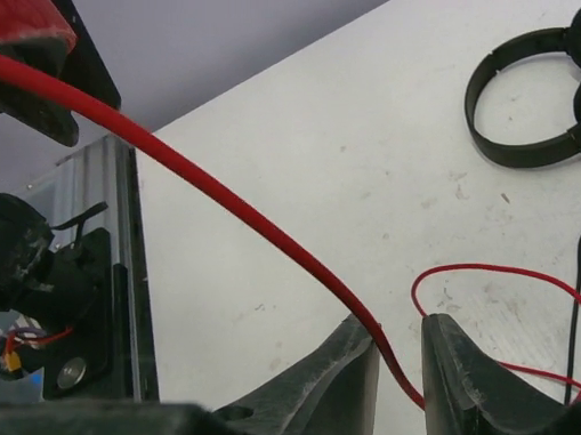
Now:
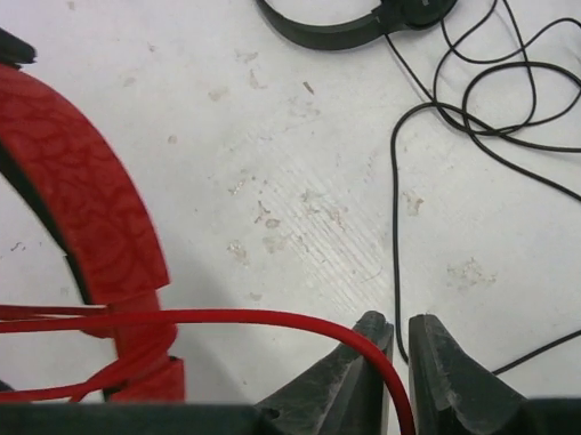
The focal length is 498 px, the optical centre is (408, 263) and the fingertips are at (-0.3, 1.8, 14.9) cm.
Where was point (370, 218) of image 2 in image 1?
[548, 312]
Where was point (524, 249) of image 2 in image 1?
out of view
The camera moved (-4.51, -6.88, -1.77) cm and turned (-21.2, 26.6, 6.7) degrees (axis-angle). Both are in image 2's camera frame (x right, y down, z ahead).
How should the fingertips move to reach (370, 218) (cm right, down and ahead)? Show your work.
Same point in image 1: (548, 312)
Lens distortion: small
Without the rotation = (548, 312) rotated by (21.2, -26.6, -6.7) degrees = (304, 119)
Parallax in y = 119 − 218 = -99 px
Pixels from centre = 119 − 263 = -144 px
Depth = (focal length × move down − pixels from centre × move ahead) ÷ parallax = (498 × (-6.88) − (-144) × (-1.77)) ÷ (-99) = (-3426.24 − 254.88) ÷ (-99) = -3681.12 ÷ (-99) = 37.2 cm
Right of the camera = (x − centre x) × depth ÷ focal length = (370 − 408) × 37.2 ÷ 498 = -2.8 cm
Down from the camera = (y − centre y) × depth ÷ focal length = (218 − 263) × 37.2 ÷ 498 = -3.4 cm
Offset = (right, down, depth) − fingertips = (-2.8, -3.4, 37.2) − (-0.3, 1.8, 14.9) = (-2.5, -5.2, 22.3) cm
Between the fingers? no
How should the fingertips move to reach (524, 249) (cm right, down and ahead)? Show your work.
Same point in image 1: out of view, so can't triangulate
Estimated depth ≈ 38.1 cm
Right of the camera = (x − centre x) × depth ÷ focal length = (524 − 408) × 38.1 ÷ 498 = 8.9 cm
Down from the camera = (y − centre y) × depth ÷ focal length = (249 − 263) × 38.1 ÷ 498 = -1.1 cm
Offset = (right, down, depth) − fingertips = (8.9, -1.1, 38.1) − (-0.3, 1.8, 14.9) = (9.2, -2.9, 23.2) cm
Between the fingers? no
